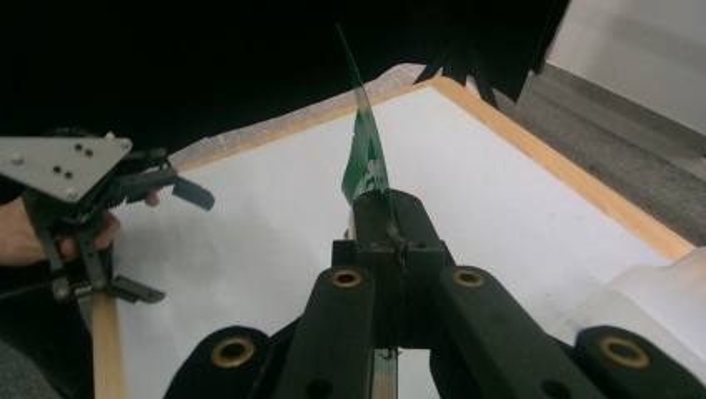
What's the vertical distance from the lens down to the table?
32.9 centimetres
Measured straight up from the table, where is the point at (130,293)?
7.2 centimetres
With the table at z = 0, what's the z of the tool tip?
24.0 centimetres
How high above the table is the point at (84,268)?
9.1 centimetres
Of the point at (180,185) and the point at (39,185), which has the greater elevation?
the point at (39,185)
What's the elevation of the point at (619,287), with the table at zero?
3.3 centimetres
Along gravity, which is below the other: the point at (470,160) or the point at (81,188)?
the point at (470,160)
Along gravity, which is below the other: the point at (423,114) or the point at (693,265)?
the point at (423,114)
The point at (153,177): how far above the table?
10.3 centimetres
